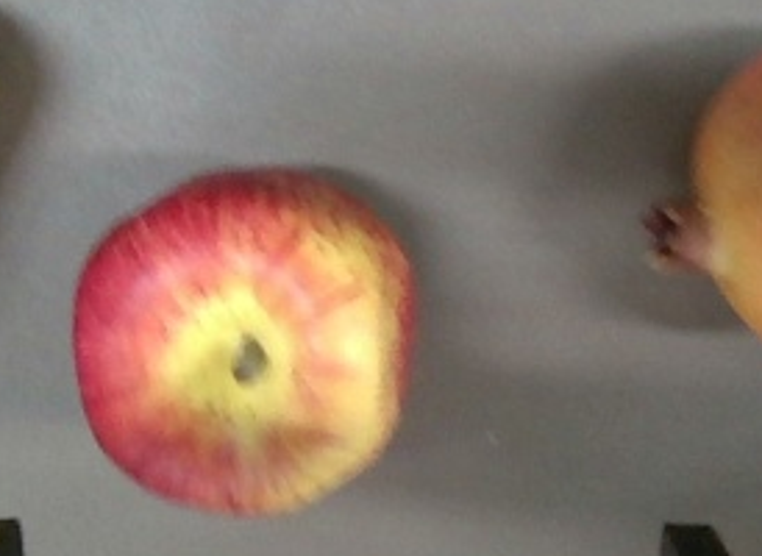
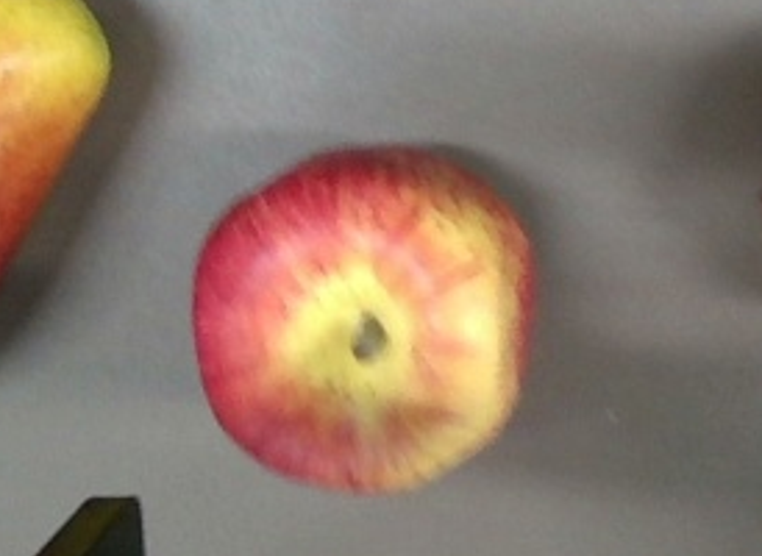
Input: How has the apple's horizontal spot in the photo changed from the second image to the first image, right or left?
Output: left
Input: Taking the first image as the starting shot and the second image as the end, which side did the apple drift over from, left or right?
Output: left
